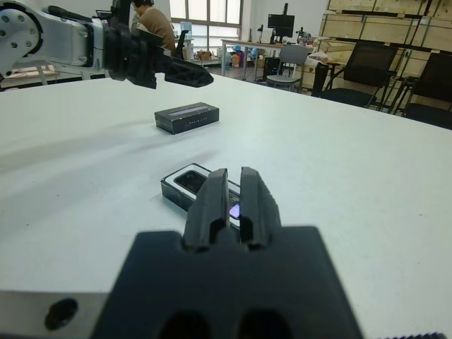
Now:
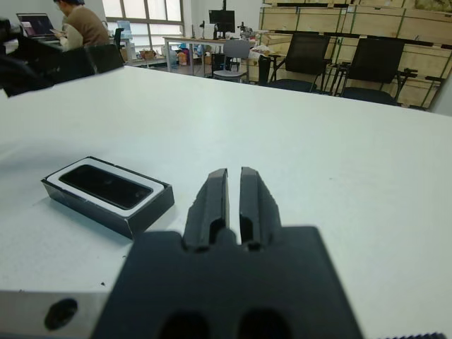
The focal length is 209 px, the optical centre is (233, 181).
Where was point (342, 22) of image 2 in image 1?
[413, 34]
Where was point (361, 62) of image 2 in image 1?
[430, 78]
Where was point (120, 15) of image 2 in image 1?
[184, 16]
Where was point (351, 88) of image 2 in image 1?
[416, 105]
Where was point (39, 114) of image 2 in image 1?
[131, 112]
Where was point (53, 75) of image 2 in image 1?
moved
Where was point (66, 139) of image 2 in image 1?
[161, 139]
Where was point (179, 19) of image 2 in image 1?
[237, 22]
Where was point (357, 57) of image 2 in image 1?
[426, 72]
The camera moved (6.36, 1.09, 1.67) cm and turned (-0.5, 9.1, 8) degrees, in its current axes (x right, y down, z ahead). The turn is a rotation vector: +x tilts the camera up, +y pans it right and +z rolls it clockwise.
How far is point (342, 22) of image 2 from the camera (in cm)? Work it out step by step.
Match in image 1: (413, 34)
Lens distortion: too large to triangulate
Depth by eye ≈ 257.4 cm
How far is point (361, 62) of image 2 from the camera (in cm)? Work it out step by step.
Match in image 1: (430, 78)
Lens distortion: too large to triangulate
Depth by eye ≈ 234.1 cm
